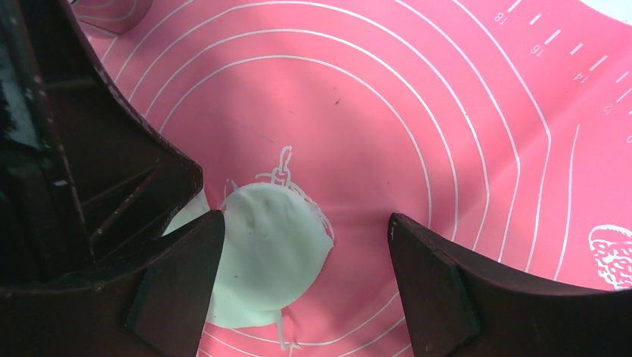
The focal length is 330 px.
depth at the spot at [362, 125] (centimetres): 14.8
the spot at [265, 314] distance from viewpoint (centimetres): 16.8
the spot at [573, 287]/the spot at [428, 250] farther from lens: spot at [428, 250]
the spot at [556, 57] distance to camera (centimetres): 12.9
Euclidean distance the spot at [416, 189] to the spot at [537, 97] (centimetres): 6.0
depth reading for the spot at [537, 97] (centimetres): 13.2
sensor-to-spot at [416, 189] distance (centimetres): 14.8
